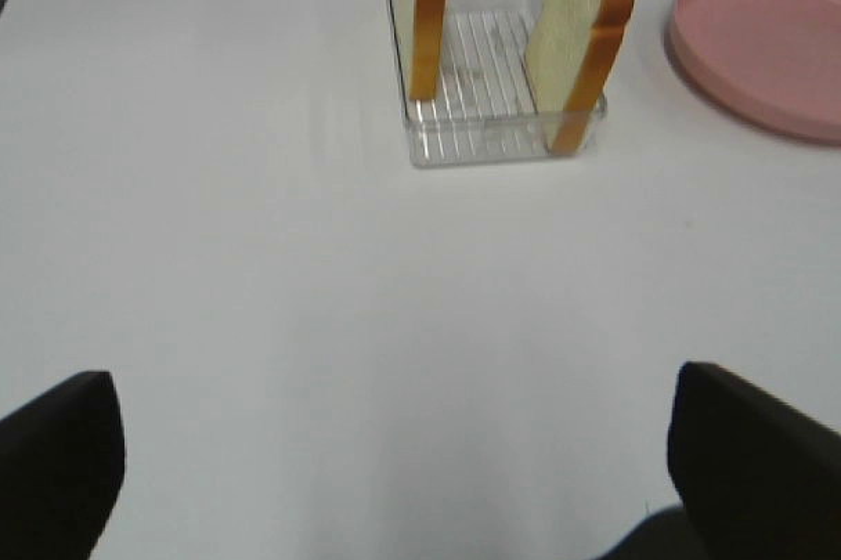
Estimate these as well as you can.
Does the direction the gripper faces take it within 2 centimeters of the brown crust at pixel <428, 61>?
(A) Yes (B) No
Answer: B
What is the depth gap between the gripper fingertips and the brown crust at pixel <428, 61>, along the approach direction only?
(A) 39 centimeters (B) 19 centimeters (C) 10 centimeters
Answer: A
